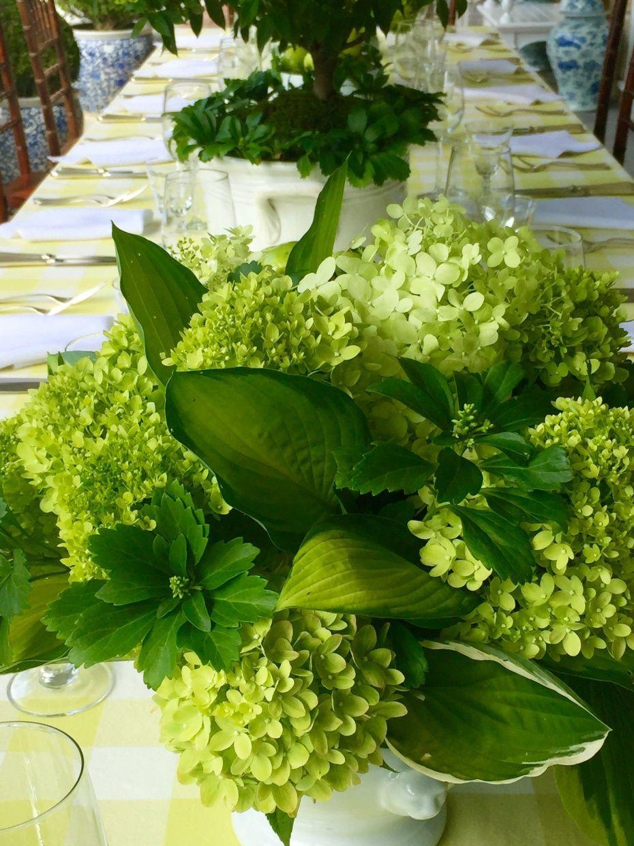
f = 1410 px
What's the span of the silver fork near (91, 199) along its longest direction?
17 centimetres.

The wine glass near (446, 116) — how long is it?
21 centimetres.

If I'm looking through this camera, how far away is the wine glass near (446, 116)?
221 centimetres.

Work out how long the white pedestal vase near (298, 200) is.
25 centimetres.

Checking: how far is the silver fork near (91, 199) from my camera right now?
218 centimetres.

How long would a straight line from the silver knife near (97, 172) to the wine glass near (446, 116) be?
58 centimetres.

